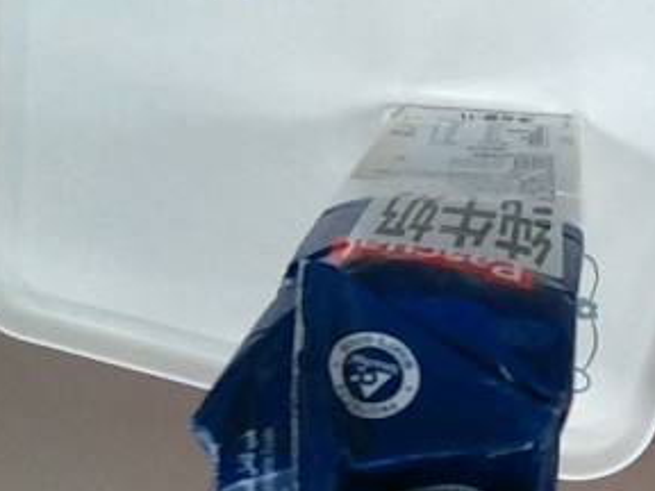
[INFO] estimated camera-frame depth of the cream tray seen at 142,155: 375 millimetres
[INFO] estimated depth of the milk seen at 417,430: 159 millimetres
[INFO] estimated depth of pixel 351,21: 330 millimetres
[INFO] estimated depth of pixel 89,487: 453 millimetres
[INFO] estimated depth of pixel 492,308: 169 millimetres
